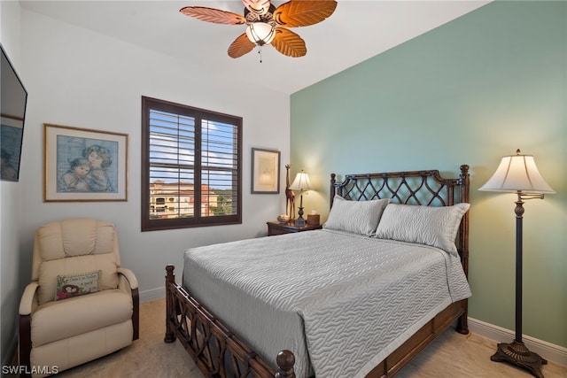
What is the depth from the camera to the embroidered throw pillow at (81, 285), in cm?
204.1
